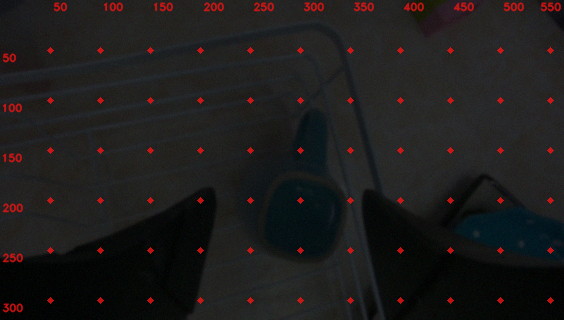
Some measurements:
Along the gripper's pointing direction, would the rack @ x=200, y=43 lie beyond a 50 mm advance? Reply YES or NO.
YES
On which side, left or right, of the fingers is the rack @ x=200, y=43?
left
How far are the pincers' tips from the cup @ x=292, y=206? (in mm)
11
